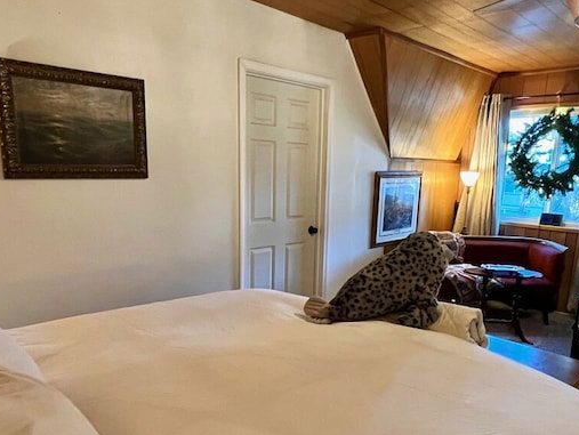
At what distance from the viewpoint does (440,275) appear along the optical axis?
1.80m

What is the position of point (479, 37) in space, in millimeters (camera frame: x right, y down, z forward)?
(1506, -1429, 3450)

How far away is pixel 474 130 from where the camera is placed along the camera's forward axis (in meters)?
4.95

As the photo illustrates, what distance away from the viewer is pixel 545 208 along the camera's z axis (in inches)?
181

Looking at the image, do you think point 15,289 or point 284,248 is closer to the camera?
point 15,289

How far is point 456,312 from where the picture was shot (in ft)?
5.66

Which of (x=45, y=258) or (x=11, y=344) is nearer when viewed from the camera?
(x=11, y=344)

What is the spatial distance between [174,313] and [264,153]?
171 centimetres

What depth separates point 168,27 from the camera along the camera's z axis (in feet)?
8.52

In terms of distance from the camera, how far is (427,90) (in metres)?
4.02

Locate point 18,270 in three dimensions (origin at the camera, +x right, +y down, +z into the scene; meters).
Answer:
(-1.30, 0.26, 2.19)

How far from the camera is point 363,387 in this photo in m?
1.22

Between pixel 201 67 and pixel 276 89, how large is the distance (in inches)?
27.5

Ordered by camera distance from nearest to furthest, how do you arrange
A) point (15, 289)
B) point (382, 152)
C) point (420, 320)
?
point (420, 320), point (15, 289), point (382, 152)

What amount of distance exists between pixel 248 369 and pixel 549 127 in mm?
4343

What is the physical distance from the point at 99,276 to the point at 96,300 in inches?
5.2

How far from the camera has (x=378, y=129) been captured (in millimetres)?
4020

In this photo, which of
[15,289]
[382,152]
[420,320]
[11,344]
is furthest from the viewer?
[382,152]

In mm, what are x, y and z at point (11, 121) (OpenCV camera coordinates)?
(-1261, -434, 2115)

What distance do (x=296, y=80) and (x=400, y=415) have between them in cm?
272

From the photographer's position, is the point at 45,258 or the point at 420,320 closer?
the point at 420,320

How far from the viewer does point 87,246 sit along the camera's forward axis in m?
2.39

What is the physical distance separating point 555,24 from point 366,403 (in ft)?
10.5
